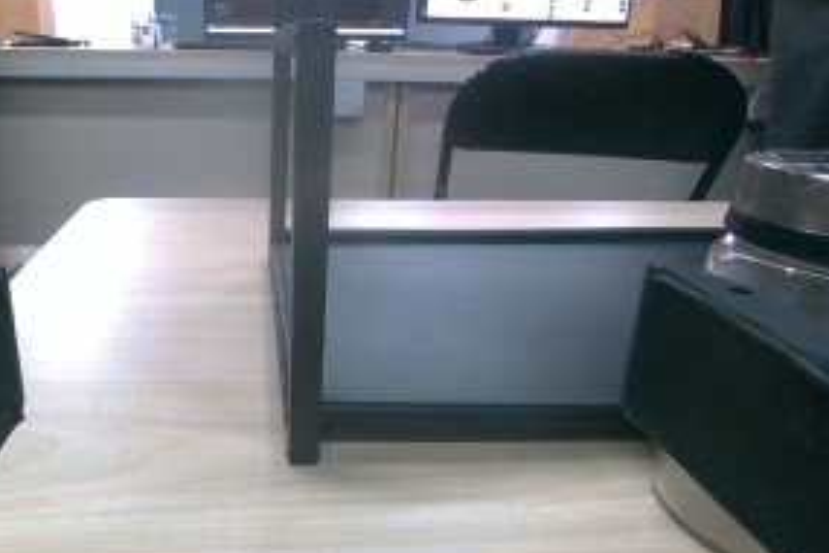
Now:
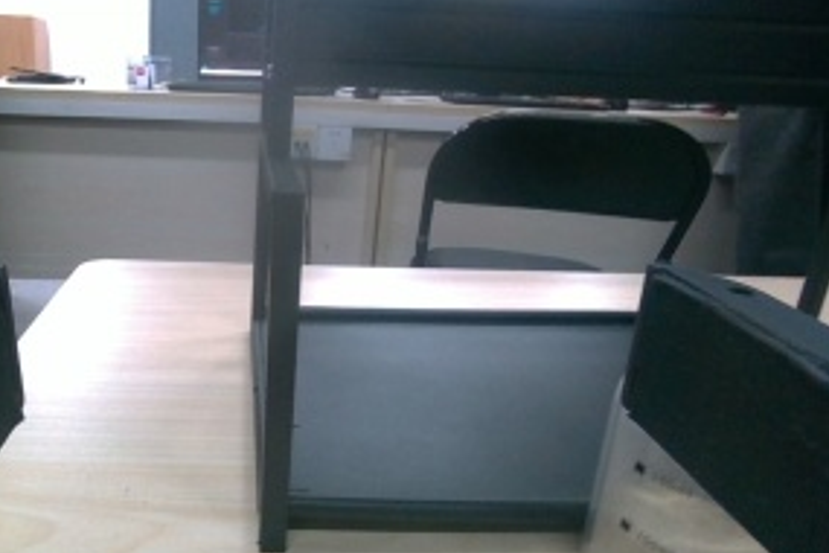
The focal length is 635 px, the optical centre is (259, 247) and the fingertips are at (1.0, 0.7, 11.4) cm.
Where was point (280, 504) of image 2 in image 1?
[311, 415]
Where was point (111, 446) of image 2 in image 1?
[120, 365]
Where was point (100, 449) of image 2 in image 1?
[108, 368]
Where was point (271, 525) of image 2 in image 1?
[302, 436]
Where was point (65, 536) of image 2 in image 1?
[70, 451]
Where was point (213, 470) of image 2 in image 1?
[234, 385]
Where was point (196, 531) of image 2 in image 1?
[216, 444]
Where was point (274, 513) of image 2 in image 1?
[305, 424]
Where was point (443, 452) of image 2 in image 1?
[489, 360]
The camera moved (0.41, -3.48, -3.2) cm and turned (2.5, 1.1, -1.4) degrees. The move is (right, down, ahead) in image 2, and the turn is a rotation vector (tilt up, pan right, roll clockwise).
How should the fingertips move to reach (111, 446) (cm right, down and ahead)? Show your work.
Same point in image 1: (120, 365)
Lens distortion: small
With the camera's turn undone = (120, 365) rotated by (-2.5, -1.1, 1.4) degrees = (103, 391)
Disparity in y = 391 - 446 = -55 px
Pixels from centre = 391 - 247 = 144 px
Depth = (focal length * move down - pixels from centre * move ahead) / disparity = (635 * (-3.48) - 144 * (-3.2)) / (-55) = (-2209.8 - (-460.8)) / (-55) = -1749 / (-55) = 31.8 cm
Right of the camera = (x - centre x) * depth / focal length = (111 - 259) * 31.8 / 635 = -7.4 cm
Down from the camera = (y - centre y) * depth / focal length = (446 - 247) * 31.8 / 635 = 10.0 cm
From the fingertips = (right, down, depth) - fingertips = (-7.4, 10.0, 31.8) - (1.0, 0.7, 11.4) = (-8.4, 9.3, 20.4) cm
Between the fingers? no
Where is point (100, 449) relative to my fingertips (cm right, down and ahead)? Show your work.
Same point in image 1: (108, 368)
Lens distortion: small
With the camera's turn undone = (108, 368) rotated by (-2.5, -1.1, 1.4) degrees = (90, 394)
Disparity in y = 394 - 449 = -55 px
Pixels from centre = 394 - 247 = 147 px
Depth = (focal length * move down - pixels from centre * move ahead) / disparity = (635 * (-3.48) - 147 * (-3.2)) / (-55) = (-2209.8 - (-470.4)) / (-55) = -1739.4 / (-55) = 31.6 cm
Right of the camera = (x - centre x) * depth / focal length = (100 - 259) * 31.6 / 635 = -7.9 cm
Down from the camera = (y - centre y) * depth / focal length = (449 - 247) * 31.6 / 635 = 10.1 cm
From the fingertips = (right, down, depth) - fingertips = (-7.9, 10.1, 31.6) - (1.0, 0.7, 11.4) = (-8.9, 9.4, 20.2) cm
Between the fingers? no
